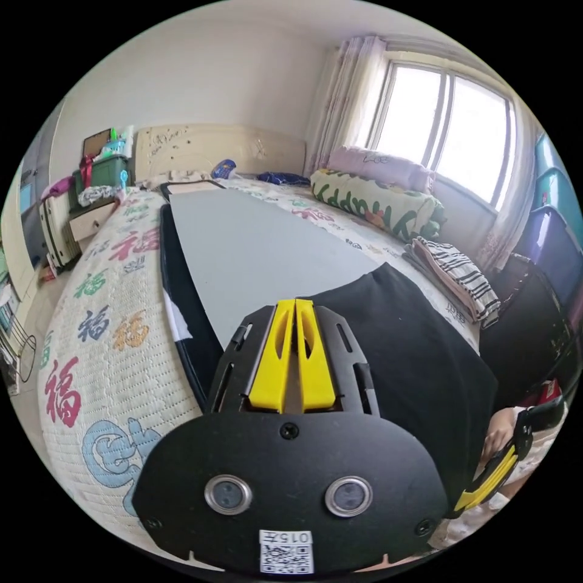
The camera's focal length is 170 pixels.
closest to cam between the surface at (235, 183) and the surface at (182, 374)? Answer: the surface at (182, 374)
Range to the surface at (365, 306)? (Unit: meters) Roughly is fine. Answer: Somewhere near 0.43 m.
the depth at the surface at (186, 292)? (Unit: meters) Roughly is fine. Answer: 0.38 m or so.
